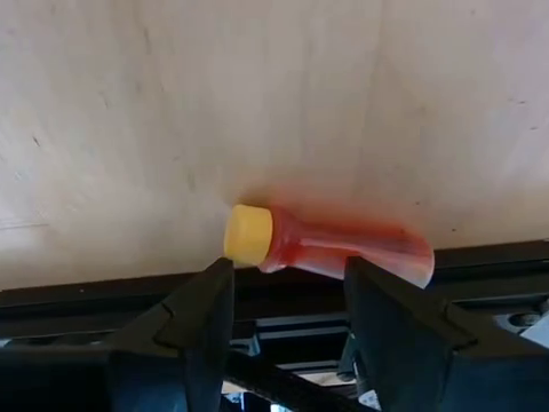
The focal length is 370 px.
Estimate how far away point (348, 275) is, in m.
0.105
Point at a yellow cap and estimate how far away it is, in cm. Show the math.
Pixel: (248, 228)
Edge pixels: (244, 262), (252, 207)
Size in pixels = sqrt((252 - 244)^2 + (262 - 207)^2) = 56 px
True size ≈ 1.6 cm
Depth = focal length * true size / size in pixels = 370 * 1.6 / 56 = 10.6 cm
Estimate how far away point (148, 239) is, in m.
0.124
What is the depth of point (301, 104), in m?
0.086
